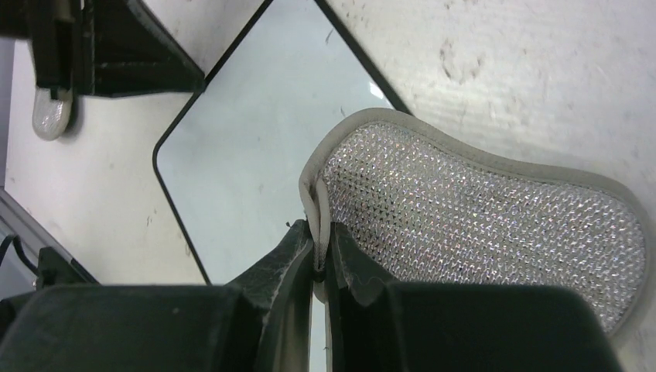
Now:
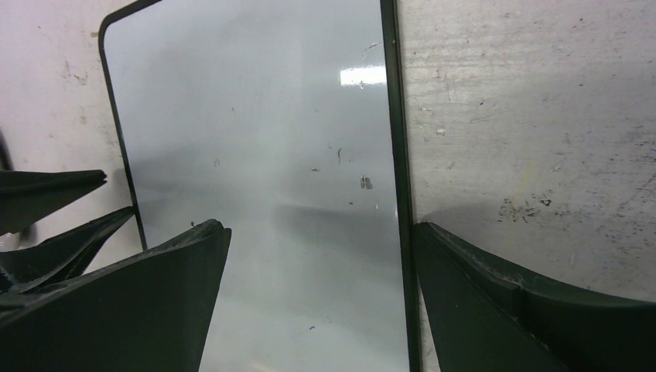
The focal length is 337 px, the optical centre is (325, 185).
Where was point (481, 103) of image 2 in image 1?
[570, 106]
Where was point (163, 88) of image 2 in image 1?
[272, 23]
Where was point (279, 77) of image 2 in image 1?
[392, 41]
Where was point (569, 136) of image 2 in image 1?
[638, 150]
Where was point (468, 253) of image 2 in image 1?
on the gripper
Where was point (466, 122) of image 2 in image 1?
[551, 118]
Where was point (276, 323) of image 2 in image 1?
hidden
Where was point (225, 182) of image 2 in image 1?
[304, 120]
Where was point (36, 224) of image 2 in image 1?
[85, 118]
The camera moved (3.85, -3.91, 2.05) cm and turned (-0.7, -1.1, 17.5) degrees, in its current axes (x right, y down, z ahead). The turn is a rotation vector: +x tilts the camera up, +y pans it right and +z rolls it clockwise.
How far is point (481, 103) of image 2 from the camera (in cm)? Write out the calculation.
Same point in image 1: (570, 106)
Lens distortion: small
Corrected for the turn = (570, 106) rotated by (0.7, 1.1, -17.5) degrees = (544, 28)
Disparity in y = 28 - 103 = -75 px
Pixels from centre = 28 - 185 = -157 px
Depth = (focal length * move down - pixels from centre * move ahead) / disparity = (337 * (-3.91) - (-157) * 2.05) / (-75) = (-1317.67 - (-321.85)) / (-75) = -995.82 / (-75) = 13.3 cm
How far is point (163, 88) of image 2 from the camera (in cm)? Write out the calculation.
Same point in image 1: (272, 23)
Lens distortion: small
Corrected for the turn = (272, 23) rotated by (0.7, 1.1, -17.5) degrees = (231, 41)
Disparity in x = 231 - 163 = 68 px
Pixels from centre = 231 - 325 = -94 px
Depth = (focal length * move right - pixels from centre * move ahead) / disparity = (337 * 3.85 - (-94) * 2.05) / 68 = (1297.45 - (-192.7)) / 68 = 1490.15 / 68 = 21.9 cm
